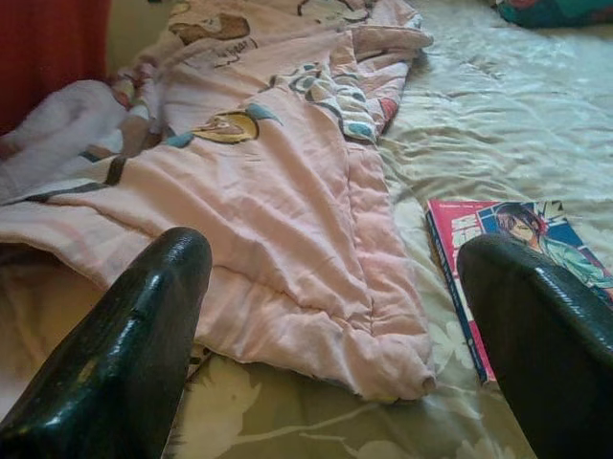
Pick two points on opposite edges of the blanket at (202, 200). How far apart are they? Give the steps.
Physical size ≈ 30.8 cm
Opposite edges: (9, 200), (388, 200)
Apparent size = 388 − 9 = 379 px
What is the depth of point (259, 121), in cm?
42.7
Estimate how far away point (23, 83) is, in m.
0.43
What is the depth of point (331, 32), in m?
0.80
